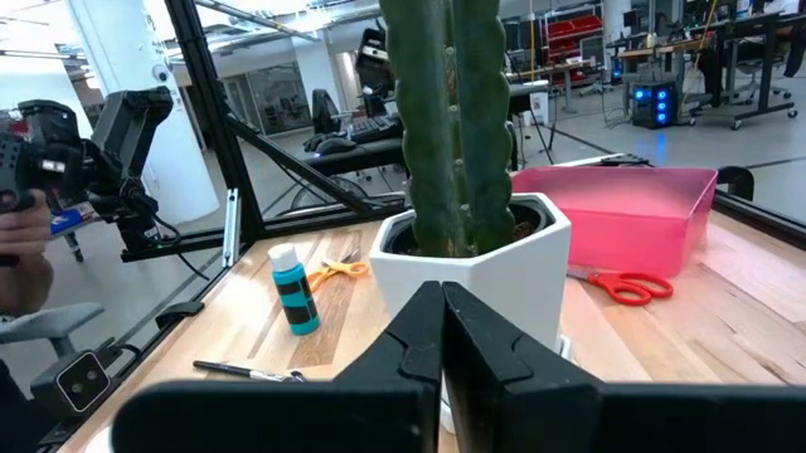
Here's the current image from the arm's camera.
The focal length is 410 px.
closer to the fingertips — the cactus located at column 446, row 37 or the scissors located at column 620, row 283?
the cactus

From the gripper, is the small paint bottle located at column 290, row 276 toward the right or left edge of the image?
left

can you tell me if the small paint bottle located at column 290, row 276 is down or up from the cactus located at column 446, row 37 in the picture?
down

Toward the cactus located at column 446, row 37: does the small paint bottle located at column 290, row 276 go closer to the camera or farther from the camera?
closer

